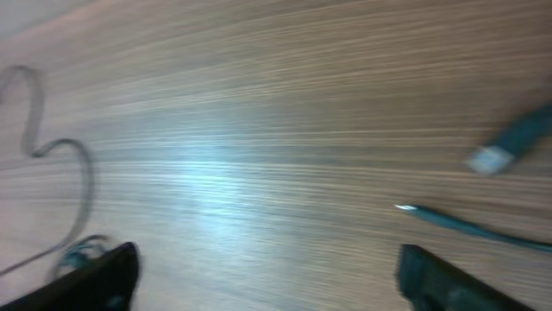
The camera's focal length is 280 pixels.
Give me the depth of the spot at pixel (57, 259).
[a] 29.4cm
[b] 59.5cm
[a] 29.4cm
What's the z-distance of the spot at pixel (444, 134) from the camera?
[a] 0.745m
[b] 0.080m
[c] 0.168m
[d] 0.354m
[c] 0.168m
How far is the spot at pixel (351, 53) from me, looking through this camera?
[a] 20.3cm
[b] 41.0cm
[a] 20.3cm
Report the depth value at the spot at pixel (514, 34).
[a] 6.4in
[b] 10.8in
[a] 6.4in
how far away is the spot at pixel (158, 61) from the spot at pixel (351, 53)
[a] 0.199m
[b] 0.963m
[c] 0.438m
[a] 0.199m
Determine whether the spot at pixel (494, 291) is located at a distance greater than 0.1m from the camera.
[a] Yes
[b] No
[b] No
